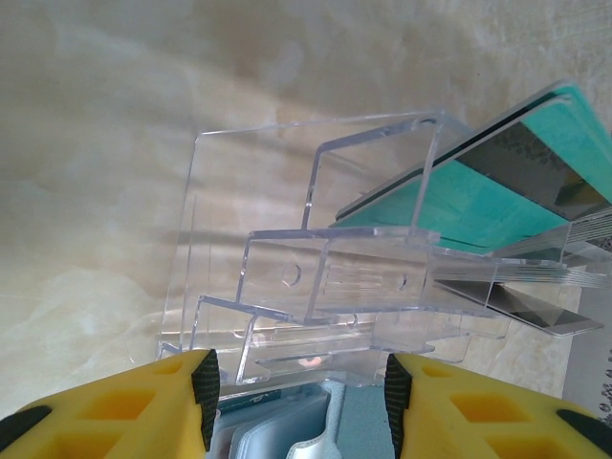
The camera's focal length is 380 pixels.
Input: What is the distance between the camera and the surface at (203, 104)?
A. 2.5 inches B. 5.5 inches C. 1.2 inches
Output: B. 5.5 inches
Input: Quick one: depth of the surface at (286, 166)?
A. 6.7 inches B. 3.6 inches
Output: A. 6.7 inches
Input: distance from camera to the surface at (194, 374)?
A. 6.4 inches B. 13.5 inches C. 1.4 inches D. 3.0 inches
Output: D. 3.0 inches
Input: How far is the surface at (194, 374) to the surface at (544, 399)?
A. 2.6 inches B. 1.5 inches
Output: A. 2.6 inches
